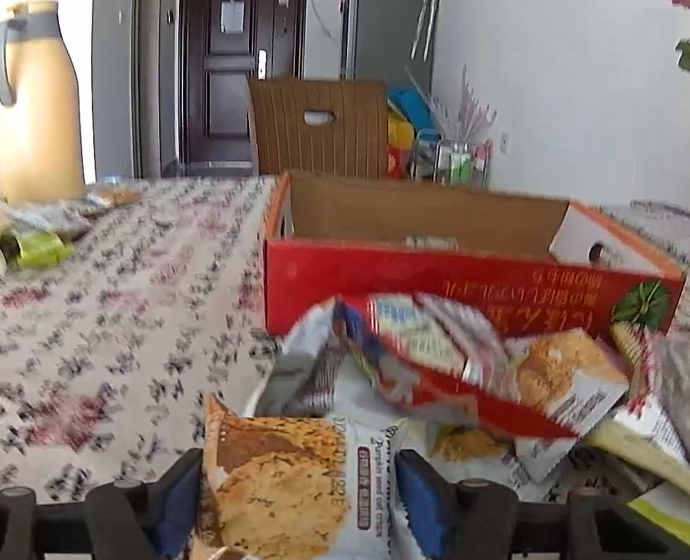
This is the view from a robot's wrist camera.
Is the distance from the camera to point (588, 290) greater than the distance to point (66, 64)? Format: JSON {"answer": false}
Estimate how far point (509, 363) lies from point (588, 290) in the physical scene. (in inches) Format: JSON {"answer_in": 6.4}
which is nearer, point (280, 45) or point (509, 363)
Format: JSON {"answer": "point (509, 363)"}
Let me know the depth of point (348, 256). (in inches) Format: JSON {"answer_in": 13.0}
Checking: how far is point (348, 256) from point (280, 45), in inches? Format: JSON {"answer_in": 189.8}
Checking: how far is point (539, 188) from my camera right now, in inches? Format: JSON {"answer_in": 71.1}
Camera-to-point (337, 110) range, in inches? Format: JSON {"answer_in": 53.6}
